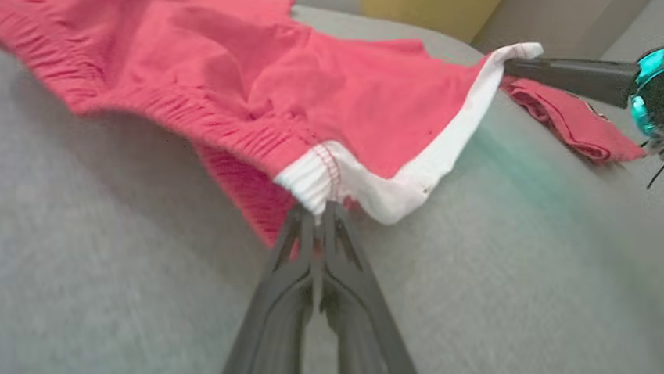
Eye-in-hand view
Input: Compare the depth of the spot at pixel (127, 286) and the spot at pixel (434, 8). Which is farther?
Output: the spot at pixel (434, 8)
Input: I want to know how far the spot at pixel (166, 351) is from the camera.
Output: 11.8 cm
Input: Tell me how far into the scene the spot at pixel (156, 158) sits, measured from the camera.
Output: 16.3 cm
